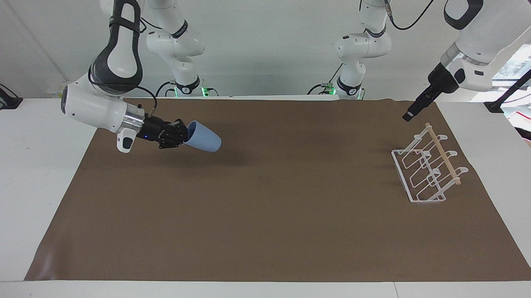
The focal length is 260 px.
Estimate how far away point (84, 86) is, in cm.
62.1
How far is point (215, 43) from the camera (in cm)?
167.1
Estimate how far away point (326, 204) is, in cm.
93.4
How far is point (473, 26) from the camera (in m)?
0.522
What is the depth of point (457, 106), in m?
1.252
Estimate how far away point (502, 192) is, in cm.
98.6
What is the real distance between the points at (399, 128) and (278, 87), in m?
1.066
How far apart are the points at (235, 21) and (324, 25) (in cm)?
55.2
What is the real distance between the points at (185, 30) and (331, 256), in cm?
102.2
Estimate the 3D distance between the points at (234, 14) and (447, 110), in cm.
126.6
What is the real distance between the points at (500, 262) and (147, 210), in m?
1.196
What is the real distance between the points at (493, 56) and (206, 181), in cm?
89.4
